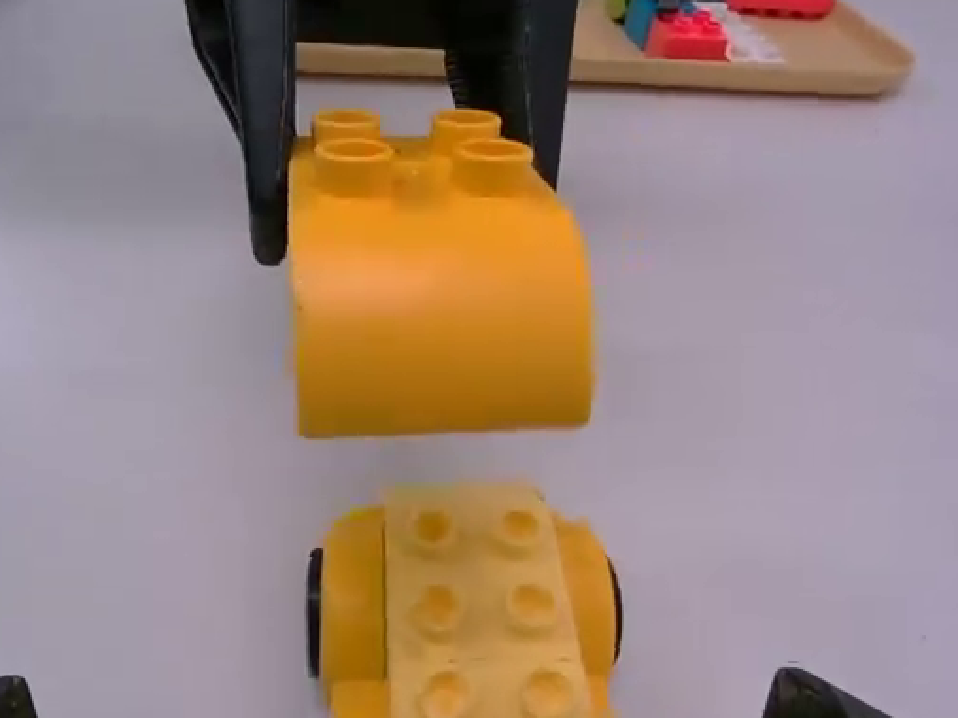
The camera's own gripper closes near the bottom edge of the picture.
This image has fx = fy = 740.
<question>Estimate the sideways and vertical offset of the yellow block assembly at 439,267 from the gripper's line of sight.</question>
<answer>Right 0.4 cm / up 5.6 cm.</answer>
